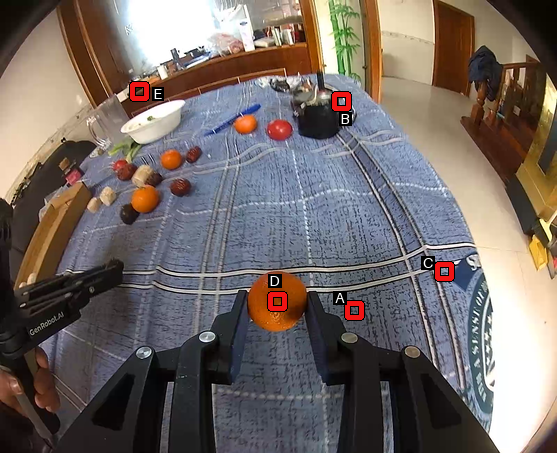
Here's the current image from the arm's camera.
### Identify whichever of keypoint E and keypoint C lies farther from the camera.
keypoint E

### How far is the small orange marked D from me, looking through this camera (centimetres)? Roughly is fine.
roughly 10 cm

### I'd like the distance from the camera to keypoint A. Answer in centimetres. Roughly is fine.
roughly 12 cm

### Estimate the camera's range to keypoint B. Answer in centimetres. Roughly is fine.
roughly 26 cm

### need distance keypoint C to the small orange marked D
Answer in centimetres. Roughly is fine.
roughly 11 cm

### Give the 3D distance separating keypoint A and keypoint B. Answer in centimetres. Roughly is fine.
roughly 29 cm

